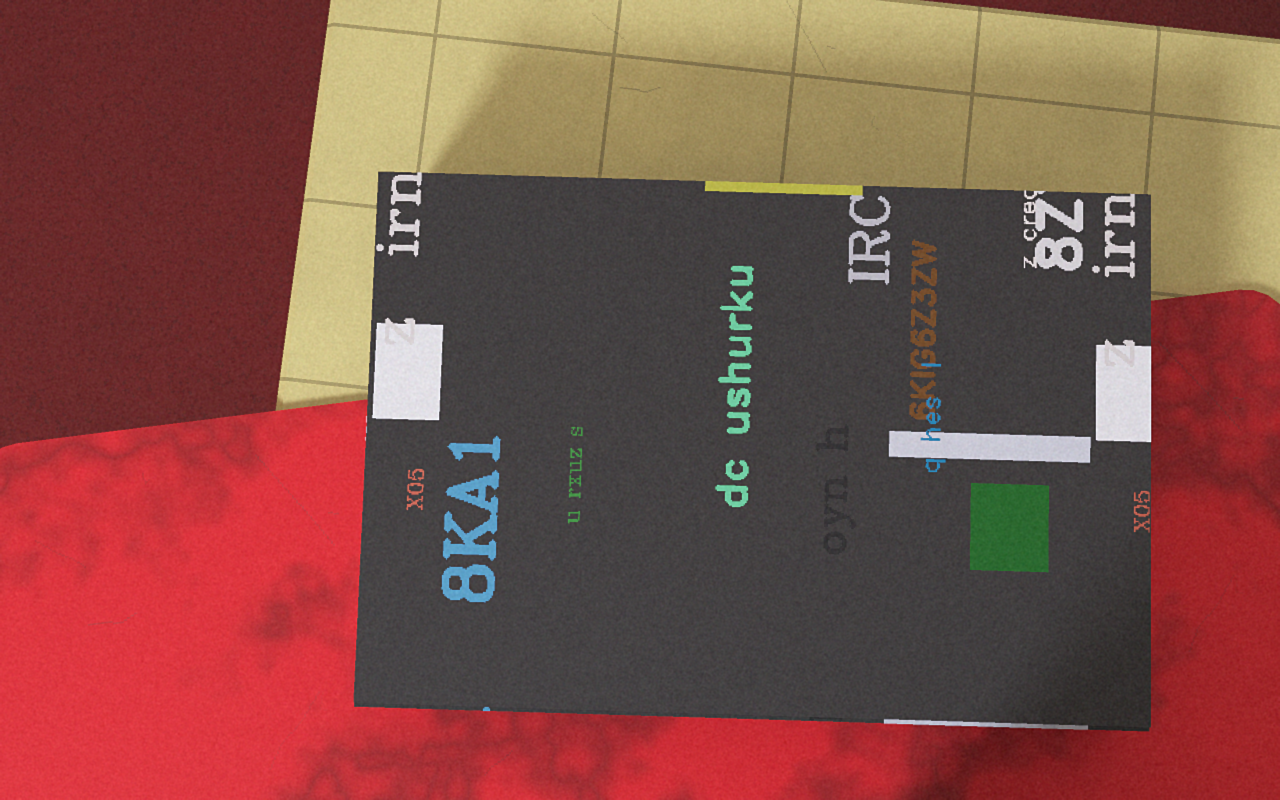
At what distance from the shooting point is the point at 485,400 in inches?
16.06

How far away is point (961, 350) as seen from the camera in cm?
40.9

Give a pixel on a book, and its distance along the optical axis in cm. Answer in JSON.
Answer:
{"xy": [758, 452], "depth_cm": 40.6}

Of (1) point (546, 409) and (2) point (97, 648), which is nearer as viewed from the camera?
(1) point (546, 409)

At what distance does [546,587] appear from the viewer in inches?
15.88

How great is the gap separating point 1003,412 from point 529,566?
116mm

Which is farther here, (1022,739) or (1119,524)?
(1022,739)

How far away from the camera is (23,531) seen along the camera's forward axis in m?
0.44

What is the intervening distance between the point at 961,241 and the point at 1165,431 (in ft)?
0.26

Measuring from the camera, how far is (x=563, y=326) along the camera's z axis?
0.41 m

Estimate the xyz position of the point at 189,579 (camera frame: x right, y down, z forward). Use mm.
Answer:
(-113, 45, 436)

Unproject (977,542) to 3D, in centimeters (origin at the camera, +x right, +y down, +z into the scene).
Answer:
(7.8, 3.3, 40.4)

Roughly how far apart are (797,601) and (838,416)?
0.04m

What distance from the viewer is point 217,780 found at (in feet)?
1.41

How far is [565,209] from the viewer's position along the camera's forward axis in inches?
16.24

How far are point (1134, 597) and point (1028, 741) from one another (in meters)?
0.05

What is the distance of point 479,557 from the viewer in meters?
0.40
